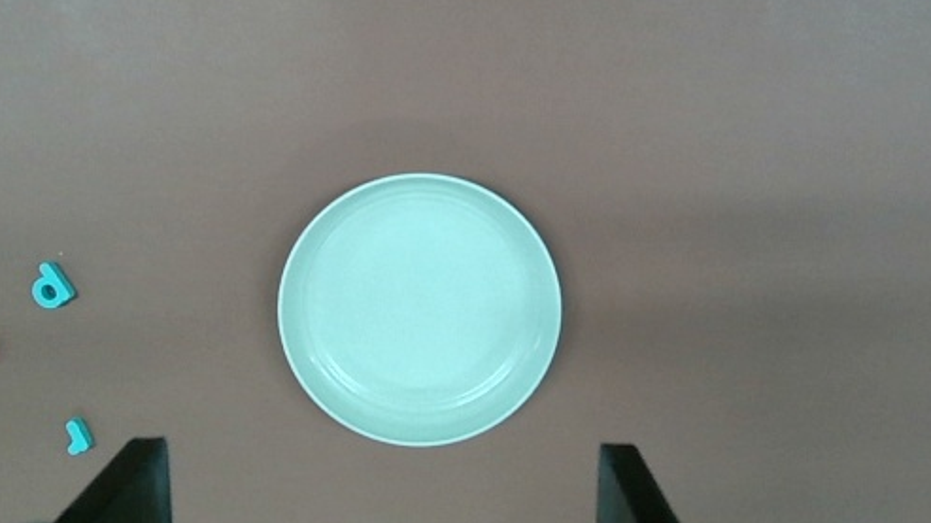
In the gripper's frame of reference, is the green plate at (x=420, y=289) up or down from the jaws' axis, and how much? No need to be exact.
Down 5cm.
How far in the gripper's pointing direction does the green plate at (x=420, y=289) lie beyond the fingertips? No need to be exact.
36cm.
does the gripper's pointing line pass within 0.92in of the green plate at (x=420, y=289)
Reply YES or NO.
NO.
